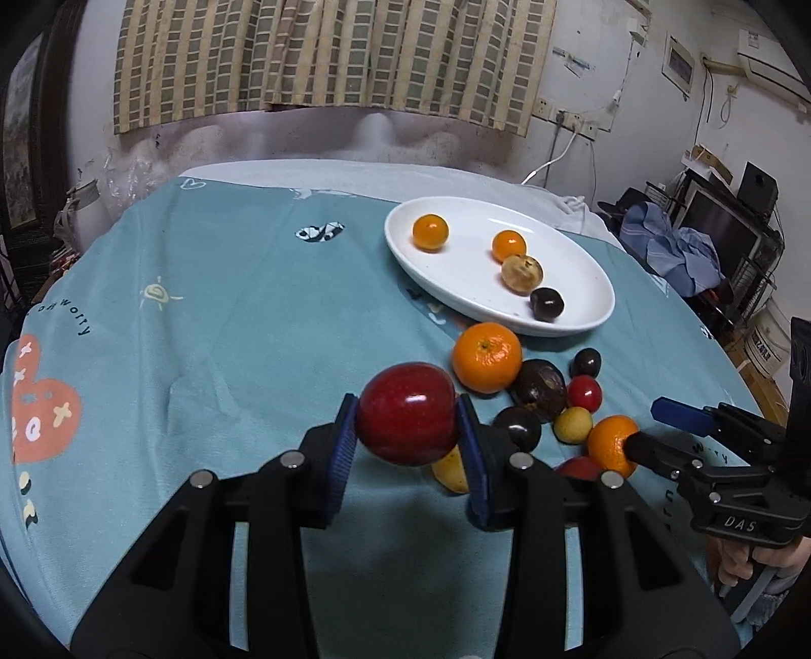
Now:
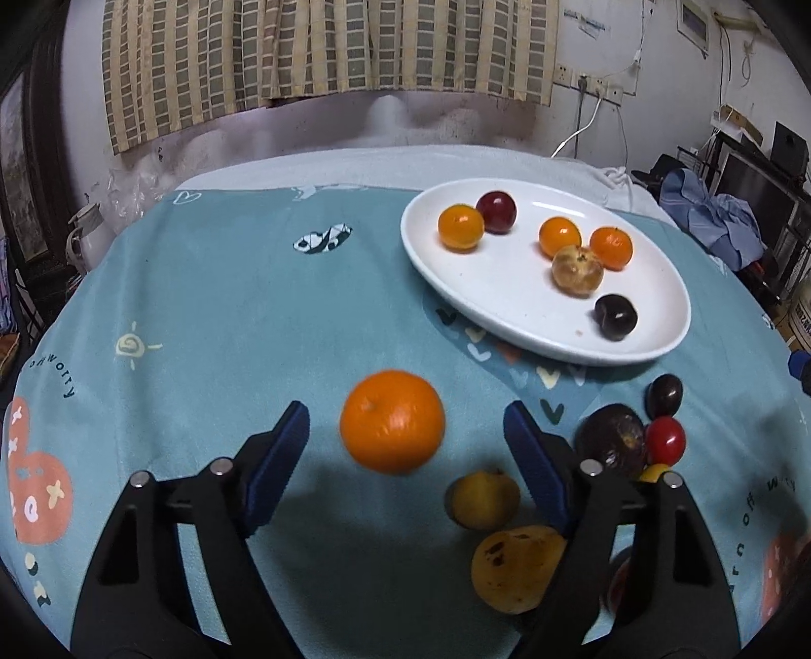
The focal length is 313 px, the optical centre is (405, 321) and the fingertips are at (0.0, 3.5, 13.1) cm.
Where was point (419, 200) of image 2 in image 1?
[399, 209]
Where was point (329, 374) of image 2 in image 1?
[325, 323]
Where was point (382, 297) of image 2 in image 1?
[367, 277]
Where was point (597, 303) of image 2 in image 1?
[532, 293]
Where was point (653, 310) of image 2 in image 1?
[582, 303]
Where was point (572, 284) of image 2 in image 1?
[516, 282]
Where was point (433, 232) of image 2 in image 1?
[408, 234]
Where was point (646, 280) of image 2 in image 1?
[580, 283]
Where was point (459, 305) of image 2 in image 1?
[426, 285]
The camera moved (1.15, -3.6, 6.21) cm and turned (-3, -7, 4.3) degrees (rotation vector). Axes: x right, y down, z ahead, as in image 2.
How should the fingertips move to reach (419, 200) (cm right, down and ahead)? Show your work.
In image 1: (399, 209)
Lens distortion: too large to triangulate
Depth by eye ≈ 25.6 cm
Right of the camera ≈ 1.2 cm
Down from the camera ≈ -10.5 cm
Offset = (right, down, depth) - fingertips = (1.2, -10.5, 25.6) - (0.0, 3.5, 13.1) = (1.2, -14.0, 12.5) cm
Would closing now pinch that exact spot? no
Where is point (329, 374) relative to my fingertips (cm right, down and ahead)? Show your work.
In image 1: (325, 323)
Lens distortion: small
Corrected for the turn = (325, 323) rotated by (3, 7, -4.3) degrees = (364, 311)
Shift in y = 311 - 374 = -63 px
Pixels from centre = 311 - 321 = -10 px
Depth = (focal length · move down - pixels from centre · move ahead) / shift = (313 · (-3.6) - (-10) · 6.21) / (-63) = (-1126.8 - (-62.1)) / (-63) = -1064.7 / (-63) = 16.9 cm
Right of the camera ≈ -4.3 cm
Down from the camera ≈ 2.9 cm
Offset = (right, down, depth) - fingertips = (-4.3, 2.9, 16.9) - (0.0, 3.5, 13.1) = (-4.3, -0.6, 3.8) cm
Would closing now pinch that exact spot? no
